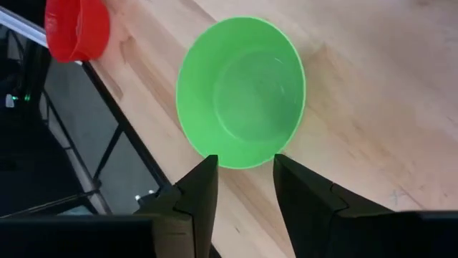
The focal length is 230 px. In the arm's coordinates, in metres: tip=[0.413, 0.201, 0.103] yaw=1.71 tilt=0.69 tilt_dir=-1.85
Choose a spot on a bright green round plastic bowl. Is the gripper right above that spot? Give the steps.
Bright green round plastic bowl: at (240, 84)
Spot straight below the gripper: (318, 139)
Gap right in the picture ≈ -0.074 m
Gap up in the picture ≈ 0.048 m
Picture right, in the arm's axes = (cos(yaw), sin(yaw)) = (cos(1.71), sin(1.71)) = (-0.139, 0.990)
Picture up, in the arm's axes = (-sin(yaw), cos(yaw)) = (-0.990, -0.139)
Move = gap right * picture right + gap up * picture up = -0.074 * (-0.139, 0.990) + 0.048 * (-0.990, -0.139) = (-0.037, -0.080) m
New position = tip + move = (0.413, 0.201) + (-0.037, -0.080) = (0.376, 0.121) m
Distance to move = sqrt((-0.037)^2 + (-0.080)^2) = 0.088 m
Lined up (within 0.02 m)? 0.088 >= 0.02, so no
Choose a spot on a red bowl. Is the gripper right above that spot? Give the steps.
Red bowl: at (64, 14)
Spot straight below the gripper: (318, 139)
Gap right in the picture ≈ -0.385 m
Gap up in the picture ≈ 0.172 m
Picture right, in the arm's axes = (cos(yaw), sin(yaw)) = (cos(1.71), sin(1.71)) = (-0.139, 0.990)
Picture up, in the arm's axes = (-sin(yaw), cos(yaw)) = (-0.990, -0.139)
Move = gap right * picture right + gap up * picture up = -0.385 * (-0.139, 0.990) + 0.172 * (-0.990, -0.139) = (-0.117, -0.405) m
New position = tip + move = (0.413, 0.201) + (-0.117, -0.405) = (0.296, -0.204) m
Distance to move = sqrt((-0.117)^2 + (-0.405)^2) = 0.422 m
Lined up (within 0.02 m)? 0.422 >= 0.02, so no
